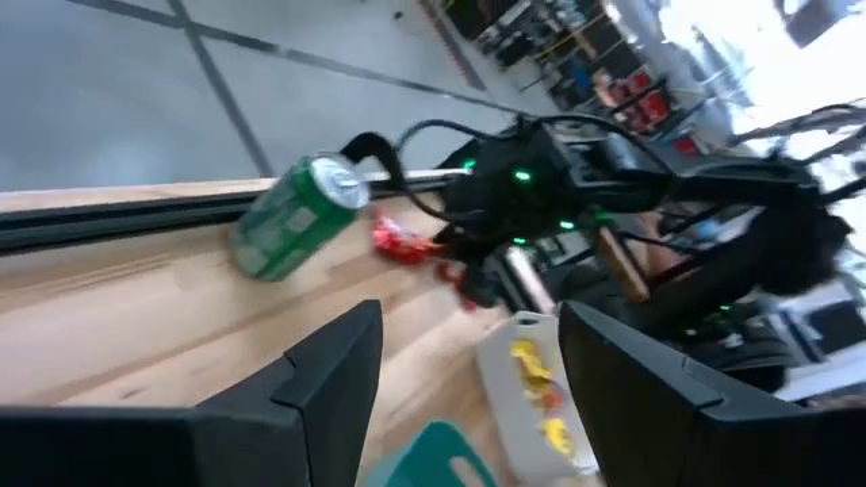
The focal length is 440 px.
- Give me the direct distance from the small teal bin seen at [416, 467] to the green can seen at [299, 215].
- distance from the small teal bin seen at [416, 467] to the green can seen at [299, 215] is roughly 23.6 cm
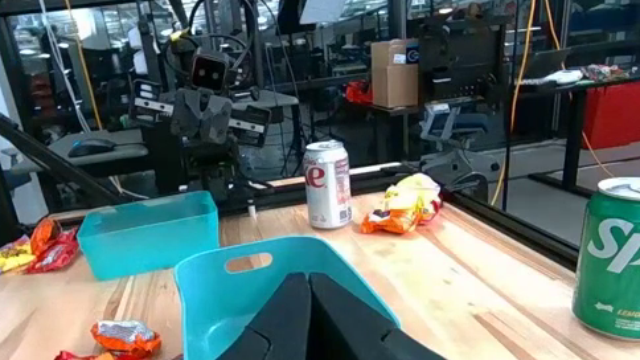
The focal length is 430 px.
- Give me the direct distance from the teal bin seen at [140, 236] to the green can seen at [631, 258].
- distance from the teal bin seen at [140, 236] to the green can seen at [631, 258] is roughly 50.5 cm
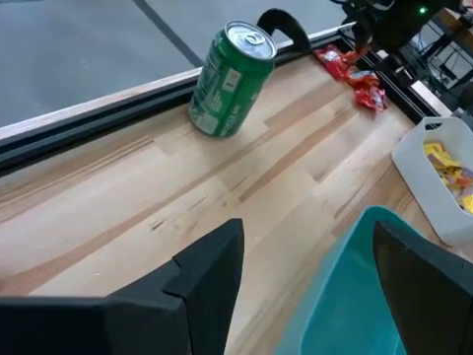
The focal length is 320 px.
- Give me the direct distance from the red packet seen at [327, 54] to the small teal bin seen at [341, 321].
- distance from the red packet seen at [327, 54] to the small teal bin seen at [341, 321] is roughly 47.4 cm
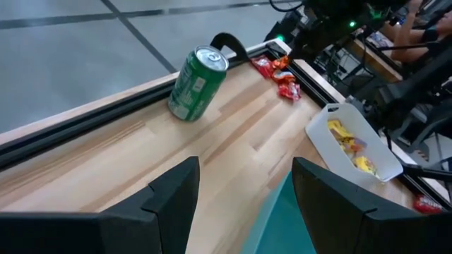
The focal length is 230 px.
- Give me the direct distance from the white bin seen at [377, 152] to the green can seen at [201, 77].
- distance from the white bin seen at [377, 152] to the green can seen at [201, 77] is roughly 46.6 cm
